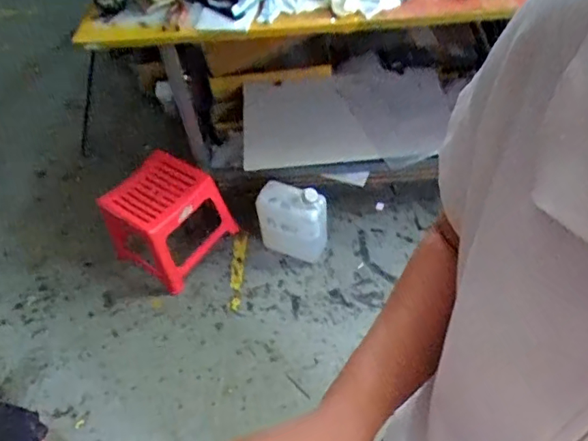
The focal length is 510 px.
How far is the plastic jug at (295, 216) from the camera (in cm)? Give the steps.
Edge pixels: (291, 185), (291, 256)
Real span: about 21.5 cm
Span in the image = 256 - 185 = 71 px
Distance from the camera = focal length * real span / span in the image = 510 * 21.5 / 71 = 154.4 cm
